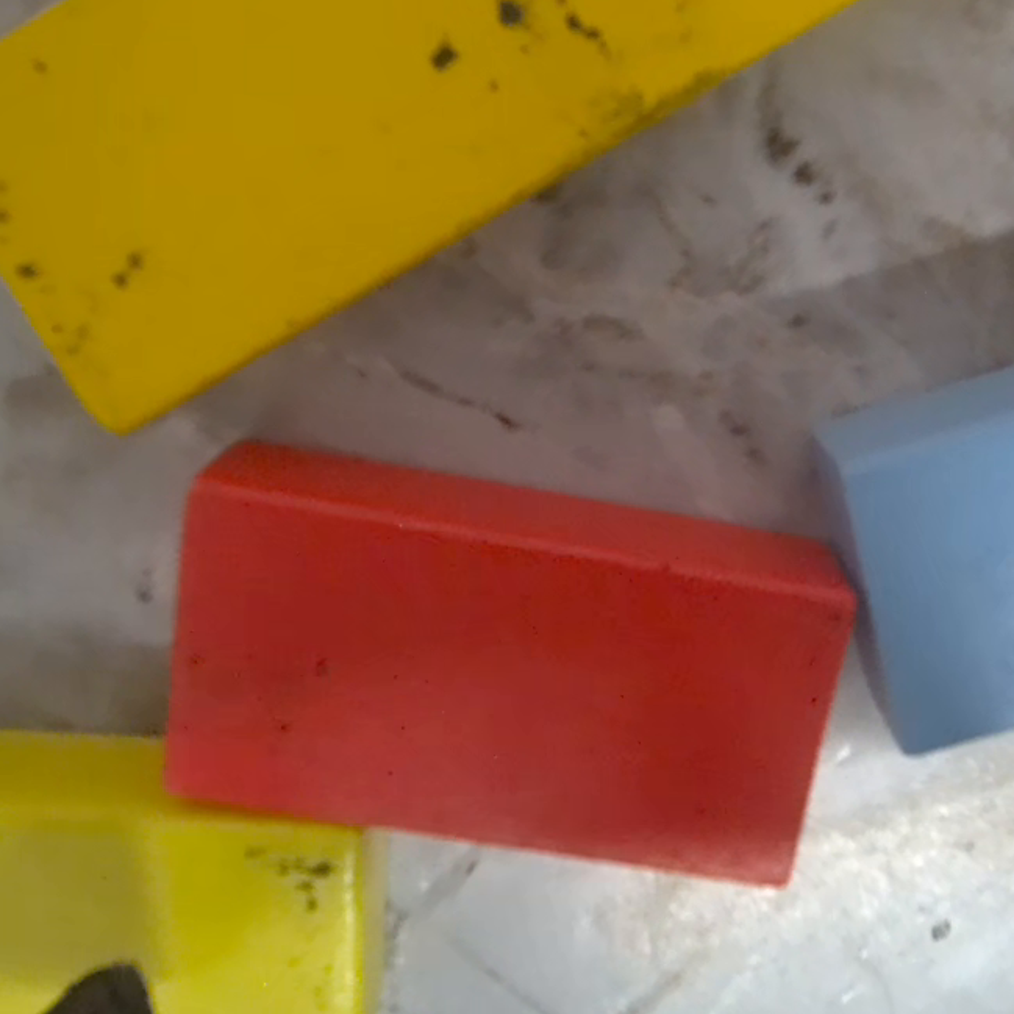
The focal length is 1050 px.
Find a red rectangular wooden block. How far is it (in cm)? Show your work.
Pixel: (505, 660)
Endpoints: (176, 615), (830, 712)
Size in pixels = √((830 - 176)² + (712 - 615)²) = 661 px
Real size ≈ 6.1 cm
Depth = focal length · real size / size in pixels = 1050 · 6.1 / 661 = 9.7 cm
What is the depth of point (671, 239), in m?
0.105
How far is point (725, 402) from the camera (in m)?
0.108
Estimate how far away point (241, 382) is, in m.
0.106
